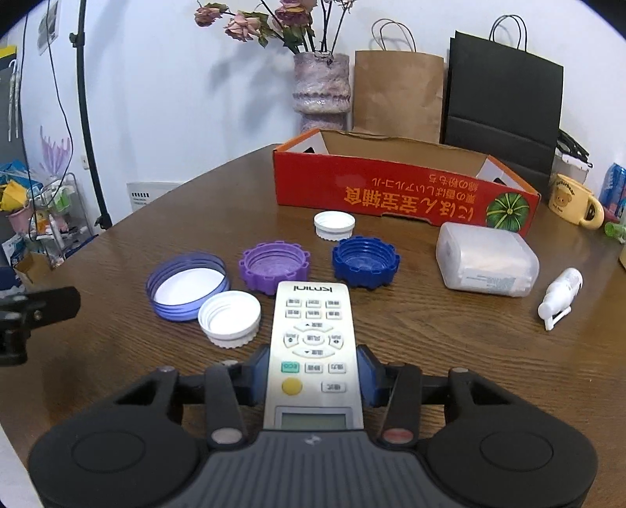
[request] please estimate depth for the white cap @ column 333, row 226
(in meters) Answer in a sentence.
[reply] Measured from the camera, the white cap @ column 333, row 226 is 0.272 m away.
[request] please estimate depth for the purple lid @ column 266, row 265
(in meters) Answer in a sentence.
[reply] Measured from the camera, the purple lid @ column 266, row 265 is 0.218 m away.
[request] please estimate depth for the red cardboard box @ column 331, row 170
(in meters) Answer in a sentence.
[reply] Measured from the camera, the red cardboard box @ column 331, row 170 is 0.306 m away.
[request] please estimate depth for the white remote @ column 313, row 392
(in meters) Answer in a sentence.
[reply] Measured from the camera, the white remote @ column 313, row 392 is 0.118 m away.
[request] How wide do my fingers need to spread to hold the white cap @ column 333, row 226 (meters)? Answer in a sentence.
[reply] The span of the white cap @ column 333, row 226 from edge to edge is 0.038 m.
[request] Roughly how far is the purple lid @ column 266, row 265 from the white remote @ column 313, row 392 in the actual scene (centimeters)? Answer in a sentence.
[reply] The direct distance between the purple lid @ column 266, row 265 and the white remote @ column 313, row 392 works out to 12.2 cm.
